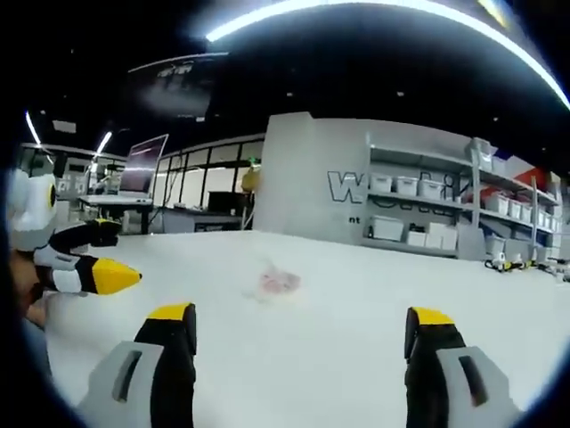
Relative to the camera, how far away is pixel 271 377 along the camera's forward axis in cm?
12.2

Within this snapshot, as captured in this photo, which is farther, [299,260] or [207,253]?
[299,260]

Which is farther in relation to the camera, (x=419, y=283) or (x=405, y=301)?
(x=419, y=283)

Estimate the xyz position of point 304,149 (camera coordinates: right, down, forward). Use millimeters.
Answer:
(125, -1157, 2836)

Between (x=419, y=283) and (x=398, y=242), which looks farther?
(x=398, y=242)

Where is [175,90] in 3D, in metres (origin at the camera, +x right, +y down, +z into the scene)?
(-0.462, -0.505, 0.473)

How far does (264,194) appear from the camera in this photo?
301.8cm

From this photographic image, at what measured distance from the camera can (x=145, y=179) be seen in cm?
49.6

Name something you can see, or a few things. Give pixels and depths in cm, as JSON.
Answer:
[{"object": "bag", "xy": [279, 283], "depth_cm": 36.0}]

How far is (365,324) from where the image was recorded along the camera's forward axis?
0.227m

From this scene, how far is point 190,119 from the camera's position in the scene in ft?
1.665

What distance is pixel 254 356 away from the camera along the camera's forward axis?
148 millimetres

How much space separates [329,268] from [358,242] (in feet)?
7.547

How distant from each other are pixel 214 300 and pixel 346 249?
75.1 cm

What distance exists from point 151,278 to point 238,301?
0.174 m

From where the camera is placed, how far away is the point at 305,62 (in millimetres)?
1756

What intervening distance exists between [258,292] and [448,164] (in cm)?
284.2

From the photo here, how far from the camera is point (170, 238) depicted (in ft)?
1.942
